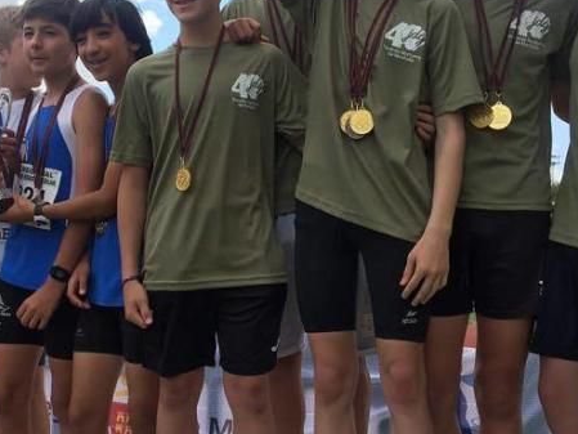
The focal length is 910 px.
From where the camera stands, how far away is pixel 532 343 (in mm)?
2719

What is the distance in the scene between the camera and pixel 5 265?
317 centimetres

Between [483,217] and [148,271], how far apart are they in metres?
0.99

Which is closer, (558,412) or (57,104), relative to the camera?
(558,412)

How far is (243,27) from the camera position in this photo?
2860 mm

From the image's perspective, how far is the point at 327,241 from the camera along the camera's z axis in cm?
257

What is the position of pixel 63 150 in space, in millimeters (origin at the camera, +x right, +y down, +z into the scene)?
(-783, -232, 3154)

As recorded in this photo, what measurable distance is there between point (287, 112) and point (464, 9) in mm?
594

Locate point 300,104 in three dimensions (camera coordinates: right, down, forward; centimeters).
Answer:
(3, -35, 287)

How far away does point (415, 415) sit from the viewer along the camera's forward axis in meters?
2.52

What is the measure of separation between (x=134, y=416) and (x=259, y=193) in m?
0.87

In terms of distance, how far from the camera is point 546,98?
2671 millimetres

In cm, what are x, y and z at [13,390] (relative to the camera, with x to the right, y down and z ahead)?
(-97, 61, 313)

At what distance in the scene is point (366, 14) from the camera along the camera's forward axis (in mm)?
2640

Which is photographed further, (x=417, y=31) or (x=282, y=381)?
(x=282, y=381)

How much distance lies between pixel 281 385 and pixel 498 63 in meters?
1.28

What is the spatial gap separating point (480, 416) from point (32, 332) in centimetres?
153

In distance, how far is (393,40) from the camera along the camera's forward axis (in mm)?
2570

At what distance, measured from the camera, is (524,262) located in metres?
2.57

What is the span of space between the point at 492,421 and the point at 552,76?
1.03 metres
